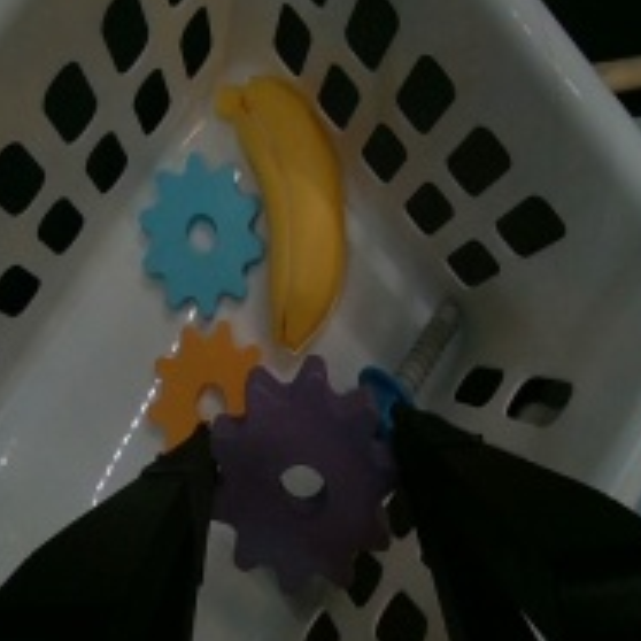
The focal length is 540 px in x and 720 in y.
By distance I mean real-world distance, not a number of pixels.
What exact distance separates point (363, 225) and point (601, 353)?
11.3cm

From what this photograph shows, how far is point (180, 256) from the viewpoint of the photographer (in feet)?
0.767

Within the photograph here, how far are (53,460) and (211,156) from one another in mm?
122

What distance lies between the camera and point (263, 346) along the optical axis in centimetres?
24.2

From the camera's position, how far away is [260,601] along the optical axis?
9.26 inches

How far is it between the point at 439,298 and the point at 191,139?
12.5 cm

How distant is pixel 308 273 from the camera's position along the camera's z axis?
0.732ft

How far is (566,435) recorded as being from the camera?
169 millimetres

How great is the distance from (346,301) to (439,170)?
66 mm

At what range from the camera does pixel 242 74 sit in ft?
0.790

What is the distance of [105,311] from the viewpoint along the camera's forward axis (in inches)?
9.13

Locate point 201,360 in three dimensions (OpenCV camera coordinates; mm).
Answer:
(-51, 13, 230)

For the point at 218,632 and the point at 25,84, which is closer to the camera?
the point at 25,84

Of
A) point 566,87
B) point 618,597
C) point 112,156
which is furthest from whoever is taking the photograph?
point 112,156

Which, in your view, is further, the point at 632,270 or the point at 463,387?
the point at 463,387

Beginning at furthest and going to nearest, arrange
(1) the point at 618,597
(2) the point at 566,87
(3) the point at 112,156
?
1. (3) the point at 112,156
2. (2) the point at 566,87
3. (1) the point at 618,597

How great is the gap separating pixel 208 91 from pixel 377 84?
83 mm

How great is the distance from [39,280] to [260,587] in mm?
135

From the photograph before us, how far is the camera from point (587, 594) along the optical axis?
0.238 ft

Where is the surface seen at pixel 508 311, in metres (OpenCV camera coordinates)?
(0.074, -0.002, 0.219)

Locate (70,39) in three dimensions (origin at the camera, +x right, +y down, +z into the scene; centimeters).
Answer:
(-7.3, -6.2, 15.7)

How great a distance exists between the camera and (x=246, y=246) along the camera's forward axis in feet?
0.780

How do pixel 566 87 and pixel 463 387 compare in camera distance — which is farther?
pixel 463 387
